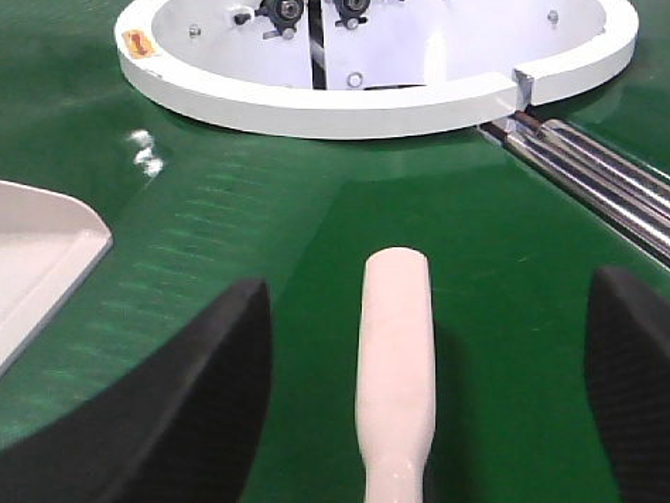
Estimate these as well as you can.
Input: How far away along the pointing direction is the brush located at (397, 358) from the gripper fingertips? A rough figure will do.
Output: 7 in
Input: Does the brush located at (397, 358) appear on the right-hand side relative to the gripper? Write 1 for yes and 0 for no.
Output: 0
